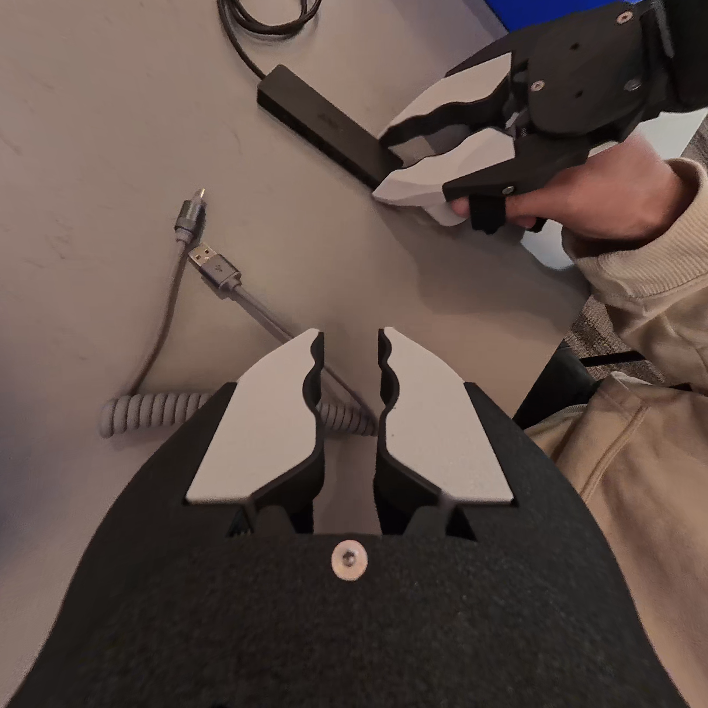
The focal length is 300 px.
How far apart are the surface at x=101, y=312 and the surface at x=265, y=400 in real space, point to point? Use a full sentence.
From the surface at x=101, y=312 to the surface at x=265, y=400 it is 132 mm.
How far apart are the surface at x=163, y=288 and the surface at x=361, y=330 in real space, point to point? Use a full sentence.
From the surface at x=163, y=288 to the surface at x=361, y=330 it is 118 mm.
How far apart are the surface at x=133, y=400 and the surface at x=581, y=690 in real space, point to point? Use a full sentence.
From the surface at x=133, y=400 to the surface at x=581, y=690 it is 172 mm.
